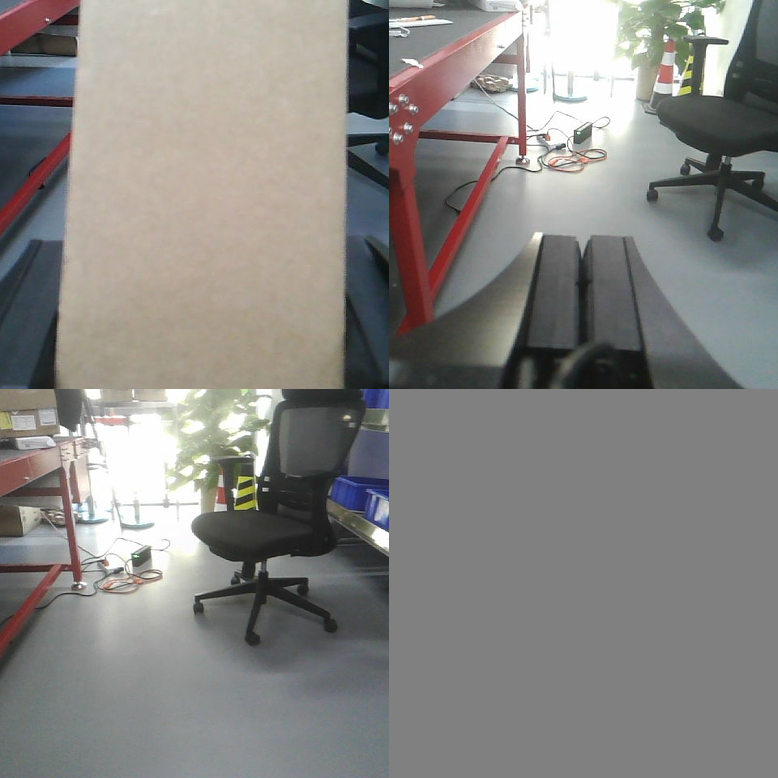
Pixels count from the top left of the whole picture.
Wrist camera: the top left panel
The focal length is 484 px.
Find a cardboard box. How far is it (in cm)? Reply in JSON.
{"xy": [205, 155], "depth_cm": 8.3}
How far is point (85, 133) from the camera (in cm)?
8.2
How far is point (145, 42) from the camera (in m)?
0.084
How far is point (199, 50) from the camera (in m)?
0.084
